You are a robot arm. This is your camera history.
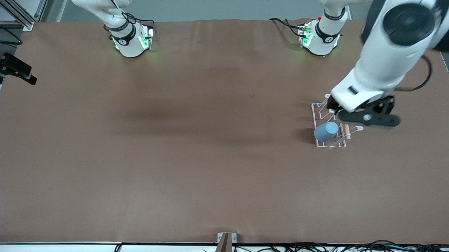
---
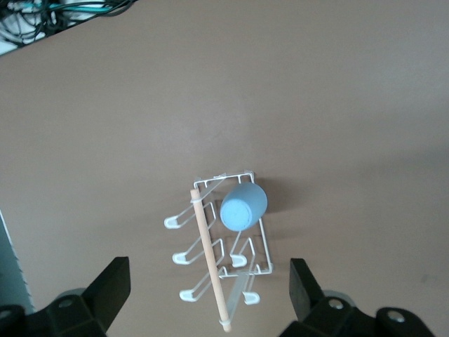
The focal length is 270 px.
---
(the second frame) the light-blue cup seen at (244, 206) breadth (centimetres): 6.5
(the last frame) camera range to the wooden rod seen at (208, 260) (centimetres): 44.1
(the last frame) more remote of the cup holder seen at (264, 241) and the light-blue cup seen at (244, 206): cup holder
